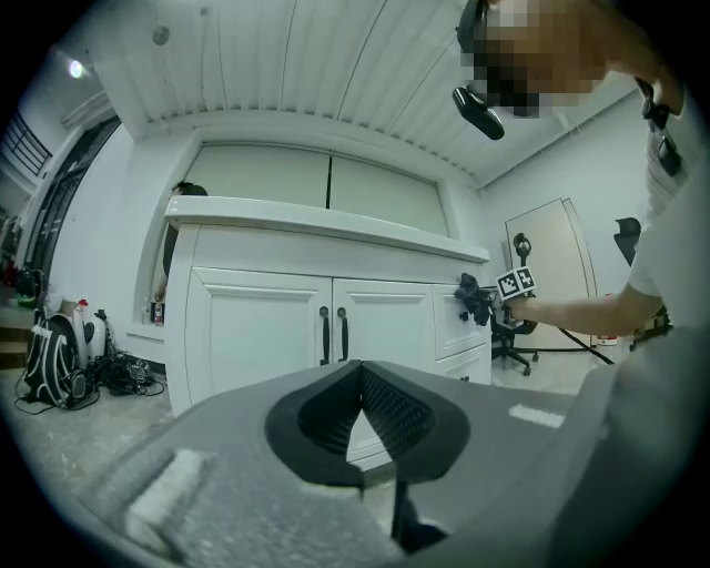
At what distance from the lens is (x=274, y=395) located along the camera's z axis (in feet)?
0.214

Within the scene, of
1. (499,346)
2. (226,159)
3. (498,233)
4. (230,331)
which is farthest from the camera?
(498,233)

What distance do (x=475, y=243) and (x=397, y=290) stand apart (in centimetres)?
241.6

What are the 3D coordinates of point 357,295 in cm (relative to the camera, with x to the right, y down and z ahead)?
(0.3, 3.2, 36.5)

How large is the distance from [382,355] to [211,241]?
0.436 meters

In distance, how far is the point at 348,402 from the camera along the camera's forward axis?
89 millimetres

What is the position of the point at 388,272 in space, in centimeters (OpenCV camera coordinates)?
(8.0, -2.1, 40.8)

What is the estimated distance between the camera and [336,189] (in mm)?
1721

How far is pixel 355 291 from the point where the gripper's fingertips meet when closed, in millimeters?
257

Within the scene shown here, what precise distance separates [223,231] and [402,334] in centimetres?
45.8

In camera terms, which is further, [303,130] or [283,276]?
[303,130]

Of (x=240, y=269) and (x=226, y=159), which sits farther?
(x=226, y=159)

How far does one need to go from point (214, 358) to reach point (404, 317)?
417 mm

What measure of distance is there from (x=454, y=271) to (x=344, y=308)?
0.398m

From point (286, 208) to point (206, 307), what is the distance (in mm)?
244

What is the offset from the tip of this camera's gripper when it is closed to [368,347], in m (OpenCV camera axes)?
(0.020, 0.095, 0.245)

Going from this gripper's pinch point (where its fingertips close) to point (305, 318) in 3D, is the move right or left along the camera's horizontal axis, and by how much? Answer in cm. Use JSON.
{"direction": "left", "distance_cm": 10.8}

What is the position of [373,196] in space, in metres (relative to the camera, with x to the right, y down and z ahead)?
(0.201, -1.001, 1.862)

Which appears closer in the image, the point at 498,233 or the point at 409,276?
the point at 409,276

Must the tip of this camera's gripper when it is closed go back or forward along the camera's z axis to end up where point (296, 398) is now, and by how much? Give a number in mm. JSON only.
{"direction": "back", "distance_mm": 46}

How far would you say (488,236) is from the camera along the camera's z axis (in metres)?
2.292

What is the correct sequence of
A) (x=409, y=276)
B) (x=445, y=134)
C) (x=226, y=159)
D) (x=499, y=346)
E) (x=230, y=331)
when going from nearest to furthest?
(x=230, y=331), (x=409, y=276), (x=499, y=346), (x=226, y=159), (x=445, y=134)

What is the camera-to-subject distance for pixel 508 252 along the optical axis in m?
2.089

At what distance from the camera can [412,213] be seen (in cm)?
201.7

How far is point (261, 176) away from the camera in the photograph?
1.466 m

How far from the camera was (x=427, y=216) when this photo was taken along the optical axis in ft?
6.920

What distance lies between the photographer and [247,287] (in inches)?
11.08
